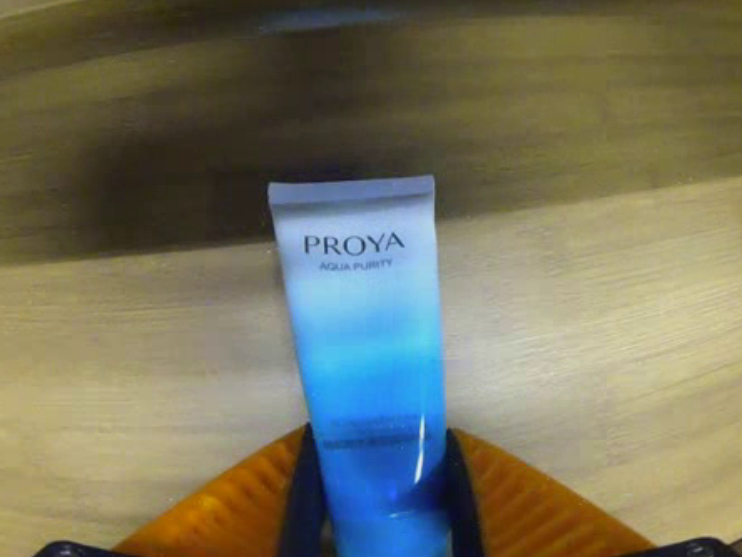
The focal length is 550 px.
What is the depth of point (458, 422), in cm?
15.6
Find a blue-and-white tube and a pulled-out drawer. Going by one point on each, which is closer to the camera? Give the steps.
Blue-and-white tube: at (366, 370), depth ~ 11.9 cm
Pulled-out drawer: at (47, 370), depth ~ 15.2 cm
Depths: 11.9 < 15.2
Closer: blue-and-white tube
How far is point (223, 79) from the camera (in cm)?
19.7
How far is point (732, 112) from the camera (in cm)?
20.7
